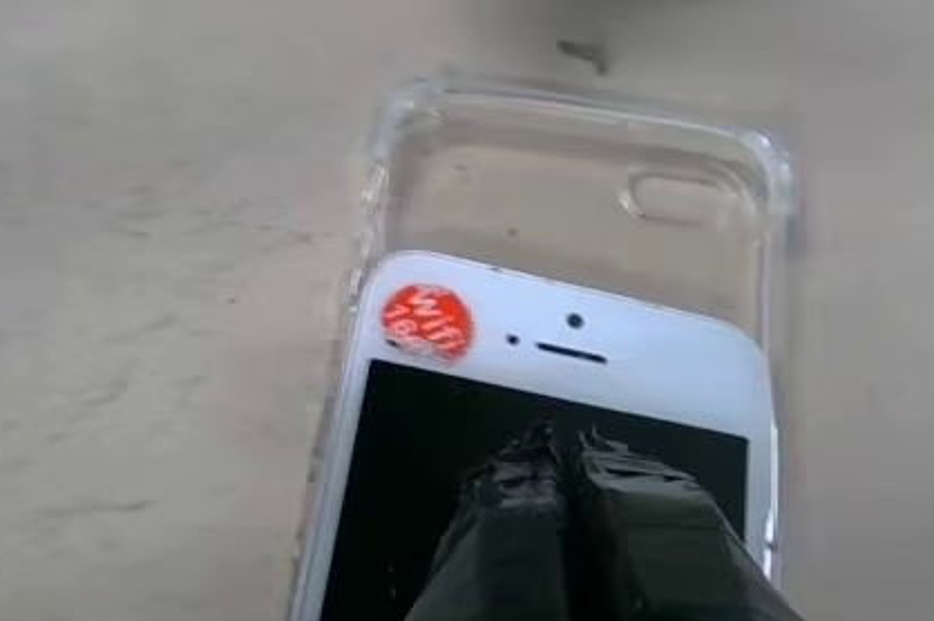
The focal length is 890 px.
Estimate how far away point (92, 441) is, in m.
0.11
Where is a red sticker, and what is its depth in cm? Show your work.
Pixel: (423, 316)
Edges: (383, 310), (472, 329)
Apparent size = sqrt((472 - 383)^2 + (329 - 310)^2) = 91 px
Actual size: about 1.1 cm
Depth = focal length * actual size / apparent size = 890 * 1.1 / 91 = 10.8 cm
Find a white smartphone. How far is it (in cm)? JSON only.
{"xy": [468, 354], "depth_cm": 10.7}
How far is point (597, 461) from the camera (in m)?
0.09
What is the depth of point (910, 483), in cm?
11.4
